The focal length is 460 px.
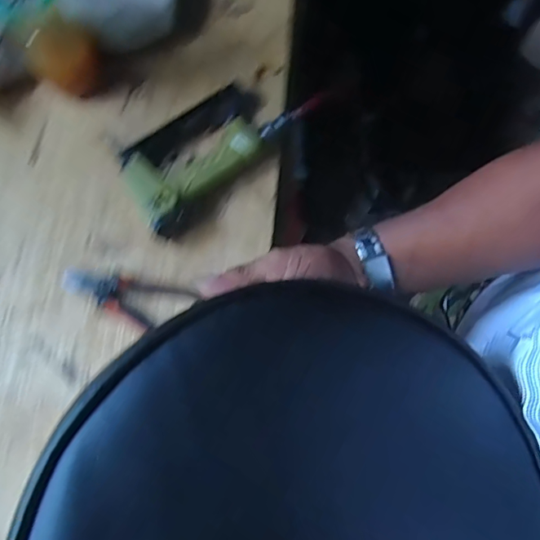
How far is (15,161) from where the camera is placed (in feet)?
1.926

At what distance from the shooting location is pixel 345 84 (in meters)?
1.311

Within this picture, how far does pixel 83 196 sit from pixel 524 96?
136.4cm

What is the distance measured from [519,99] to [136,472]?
1.578 metres

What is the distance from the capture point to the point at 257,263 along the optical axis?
1.125 ft

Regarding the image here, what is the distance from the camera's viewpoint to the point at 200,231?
563 mm

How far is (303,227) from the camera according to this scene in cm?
114.3

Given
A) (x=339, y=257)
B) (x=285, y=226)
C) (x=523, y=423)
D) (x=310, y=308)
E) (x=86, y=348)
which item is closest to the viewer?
(x=310, y=308)

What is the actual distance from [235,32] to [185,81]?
95 millimetres

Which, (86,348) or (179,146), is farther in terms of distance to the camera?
(179,146)

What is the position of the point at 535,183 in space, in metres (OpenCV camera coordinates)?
(0.197, -0.064, 0.340)

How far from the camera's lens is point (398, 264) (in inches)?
14.27

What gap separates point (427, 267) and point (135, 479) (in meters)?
0.261

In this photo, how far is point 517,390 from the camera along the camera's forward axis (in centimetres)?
30.9

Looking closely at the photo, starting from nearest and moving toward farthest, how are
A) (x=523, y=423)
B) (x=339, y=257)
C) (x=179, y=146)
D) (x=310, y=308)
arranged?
(x=310, y=308), (x=523, y=423), (x=339, y=257), (x=179, y=146)

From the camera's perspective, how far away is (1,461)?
1.614 ft

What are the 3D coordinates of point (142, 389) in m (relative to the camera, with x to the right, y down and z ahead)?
(-0.061, 0.057, 0.220)

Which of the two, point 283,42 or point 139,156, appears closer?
point 139,156

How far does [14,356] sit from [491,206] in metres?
0.510

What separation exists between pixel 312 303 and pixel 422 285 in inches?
5.54

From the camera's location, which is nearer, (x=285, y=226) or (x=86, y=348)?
(x=86, y=348)

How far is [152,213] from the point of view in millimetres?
526

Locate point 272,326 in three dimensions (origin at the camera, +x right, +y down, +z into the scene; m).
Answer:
(0.002, 0.032, 0.260)
